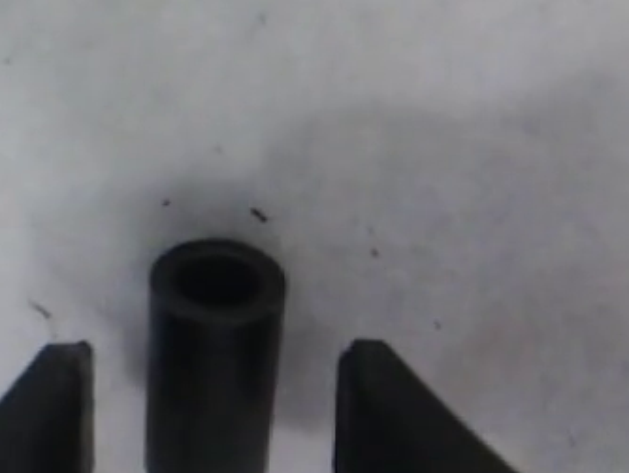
### Of the two, the black sleeve at (211, 402) and the spot at (575, 436), which one is farther back?
The spot at (575, 436).

### How far away from the viewer does the spot at (219, 447) sit?
12.3 centimeters.

### i need the depth for the spot at (66, 364)
10.7 centimeters.

### Identify whichever of the spot at (119, 464) and the spot at (298, 8) lies farther from the camera.
The spot at (119, 464).

### Is the spot at (537, 392) in front of the spot at (85, 183), as seen from the camera? Write 1 for yes and 0 for no.
0

